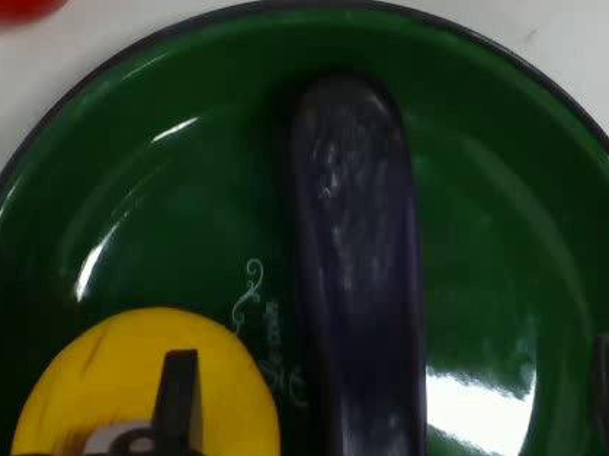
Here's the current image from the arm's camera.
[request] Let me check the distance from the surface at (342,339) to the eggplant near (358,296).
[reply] 0.013 meters
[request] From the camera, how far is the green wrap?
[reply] I can't spot any green wrap.
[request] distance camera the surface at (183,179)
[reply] 0.282 meters
